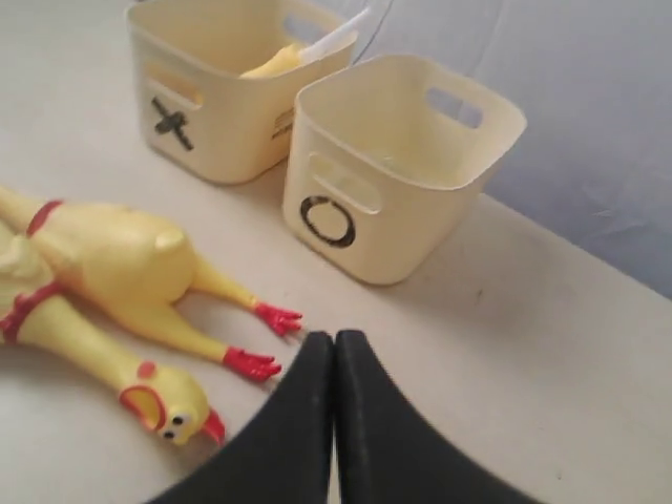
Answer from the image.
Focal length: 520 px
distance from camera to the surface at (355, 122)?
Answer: 0.609 metres
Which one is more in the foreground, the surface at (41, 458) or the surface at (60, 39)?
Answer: the surface at (41, 458)
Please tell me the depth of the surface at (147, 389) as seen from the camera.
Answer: 0.339 metres
